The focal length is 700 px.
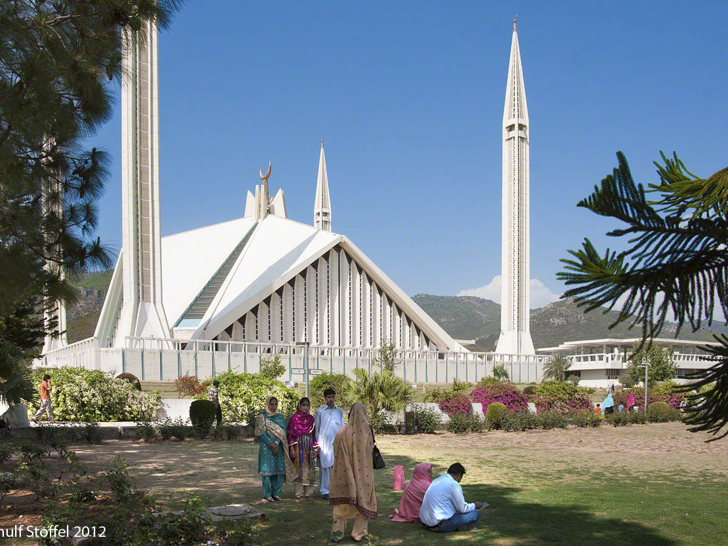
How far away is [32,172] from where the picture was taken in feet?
20.7

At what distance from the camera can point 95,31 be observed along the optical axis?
5.70 m

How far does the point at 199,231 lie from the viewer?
1646 inches

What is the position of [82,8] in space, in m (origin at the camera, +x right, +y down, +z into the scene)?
(-2.21, -2.08, 5.53)

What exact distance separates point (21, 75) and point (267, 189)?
3658 centimetres

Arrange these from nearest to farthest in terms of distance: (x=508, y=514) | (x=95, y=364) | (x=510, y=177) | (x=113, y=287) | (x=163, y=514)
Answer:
(x=163, y=514) < (x=508, y=514) < (x=95, y=364) < (x=113, y=287) < (x=510, y=177)

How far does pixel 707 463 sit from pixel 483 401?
6.87 metres

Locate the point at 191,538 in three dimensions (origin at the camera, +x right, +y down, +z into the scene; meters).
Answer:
(-1.01, 1.55, 4.11)

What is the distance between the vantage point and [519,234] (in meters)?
37.0

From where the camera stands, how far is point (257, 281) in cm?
3202

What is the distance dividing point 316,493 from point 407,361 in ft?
82.9

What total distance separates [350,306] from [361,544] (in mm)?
29889

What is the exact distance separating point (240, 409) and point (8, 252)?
8.29 m

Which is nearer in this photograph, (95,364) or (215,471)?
(215,471)

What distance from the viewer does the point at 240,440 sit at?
11829 mm

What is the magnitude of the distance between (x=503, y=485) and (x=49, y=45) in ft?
19.8

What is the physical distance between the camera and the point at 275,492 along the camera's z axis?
650cm

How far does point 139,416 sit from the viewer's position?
13915mm

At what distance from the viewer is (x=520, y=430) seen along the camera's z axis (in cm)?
1500

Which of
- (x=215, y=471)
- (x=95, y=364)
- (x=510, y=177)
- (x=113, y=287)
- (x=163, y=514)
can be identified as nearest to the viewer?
(x=163, y=514)

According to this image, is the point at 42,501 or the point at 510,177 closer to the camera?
the point at 42,501

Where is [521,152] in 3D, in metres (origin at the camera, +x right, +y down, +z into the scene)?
(8.31, -6.35, 37.12)

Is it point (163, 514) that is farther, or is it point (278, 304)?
point (278, 304)
